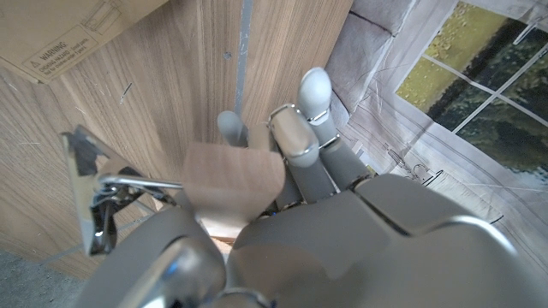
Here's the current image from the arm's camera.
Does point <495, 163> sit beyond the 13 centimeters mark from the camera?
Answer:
Yes
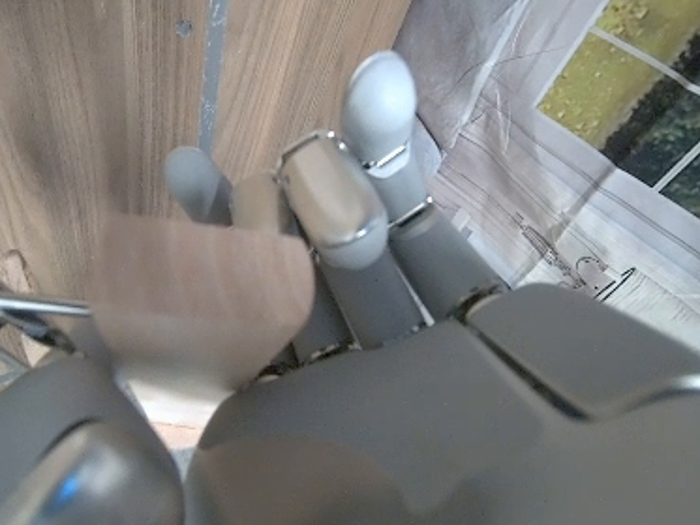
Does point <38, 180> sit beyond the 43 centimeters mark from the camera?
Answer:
No
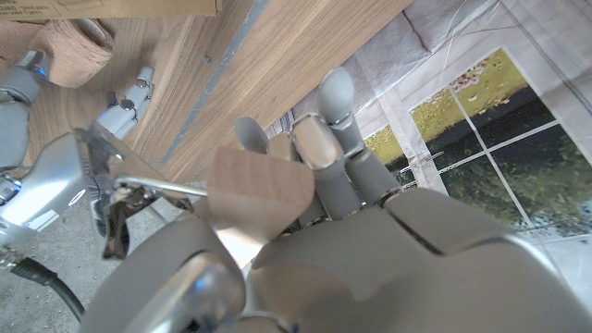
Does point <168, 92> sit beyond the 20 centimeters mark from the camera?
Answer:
Yes
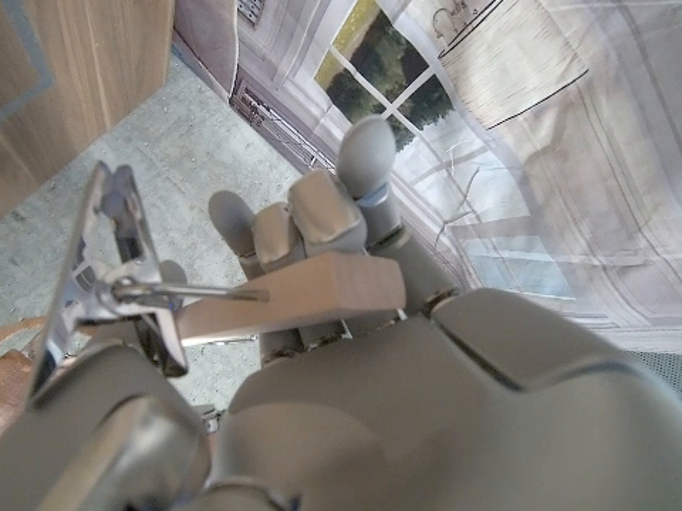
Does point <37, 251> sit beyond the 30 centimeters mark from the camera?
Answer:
Yes
